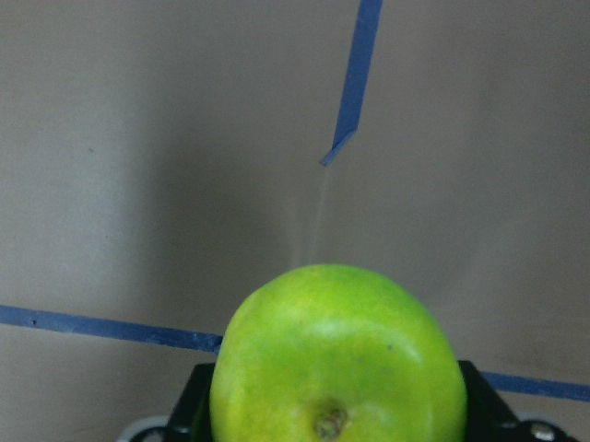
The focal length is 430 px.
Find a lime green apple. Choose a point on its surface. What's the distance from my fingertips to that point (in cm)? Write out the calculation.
Where the fingertips would meet: at (330, 375), depth: about 16.0 cm
Lime green apple: at (333, 354), depth: about 11.6 cm
Ahead = object depth - fingertip depth = 11.6 - 16.0 = -4.4 cm
Right of the fingertips: about -0.3 cm
Down from the fingertips: about -2.2 cm
Distance = sqrt(ahead^2 + right^2 + down^2) = sqrt((-4.4)^2 + (-0.3)^2 + (-2.2)^2) = 4.9 cm
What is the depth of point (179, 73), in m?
0.190
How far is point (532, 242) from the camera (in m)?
0.210
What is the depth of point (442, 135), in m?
0.198
